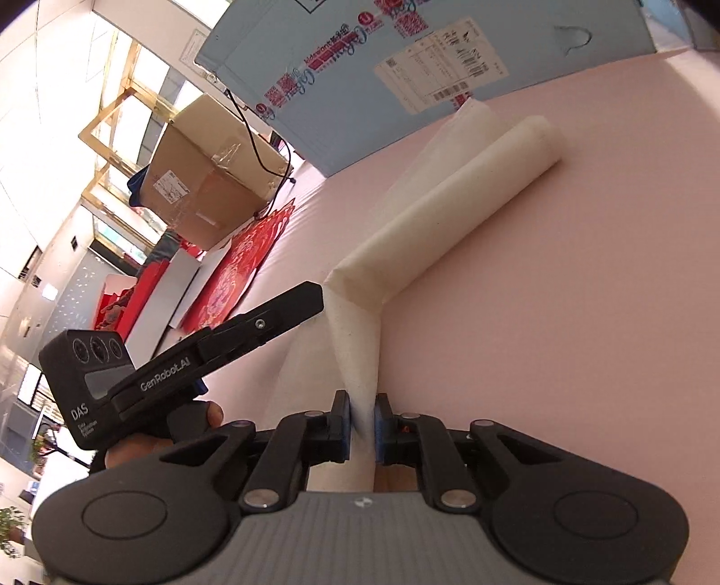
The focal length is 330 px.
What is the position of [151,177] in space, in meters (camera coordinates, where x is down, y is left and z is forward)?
(-0.345, 0.518, 0.656)

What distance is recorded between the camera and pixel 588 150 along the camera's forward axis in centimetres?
16.2

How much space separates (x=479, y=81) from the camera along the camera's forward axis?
0.881ft

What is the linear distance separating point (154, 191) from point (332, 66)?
25.60 inches

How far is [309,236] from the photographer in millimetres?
384

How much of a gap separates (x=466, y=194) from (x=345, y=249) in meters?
0.146

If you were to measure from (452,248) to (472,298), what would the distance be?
45mm

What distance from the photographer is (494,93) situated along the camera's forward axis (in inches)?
10.79

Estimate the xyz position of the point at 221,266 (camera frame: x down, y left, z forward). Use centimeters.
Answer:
(-9.8, 27.5, 61.1)

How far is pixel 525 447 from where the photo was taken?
73 mm

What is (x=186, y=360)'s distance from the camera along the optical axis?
0.474ft

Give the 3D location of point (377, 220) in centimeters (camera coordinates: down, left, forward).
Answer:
(-8.3, -1.3, 28.1)

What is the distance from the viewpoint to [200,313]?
546 millimetres

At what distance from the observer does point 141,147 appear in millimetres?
2939

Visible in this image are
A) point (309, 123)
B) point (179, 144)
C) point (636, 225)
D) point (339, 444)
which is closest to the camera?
point (339, 444)

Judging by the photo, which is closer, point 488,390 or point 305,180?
point 488,390

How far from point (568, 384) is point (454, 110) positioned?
0.325 metres

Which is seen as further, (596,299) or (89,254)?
(89,254)

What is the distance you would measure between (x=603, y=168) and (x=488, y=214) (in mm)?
83

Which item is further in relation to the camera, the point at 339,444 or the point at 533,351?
the point at 533,351

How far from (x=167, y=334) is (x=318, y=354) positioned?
25.28 inches

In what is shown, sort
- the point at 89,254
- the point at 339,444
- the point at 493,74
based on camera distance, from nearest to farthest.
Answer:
the point at 339,444, the point at 493,74, the point at 89,254

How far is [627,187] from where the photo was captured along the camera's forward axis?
0.131 meters
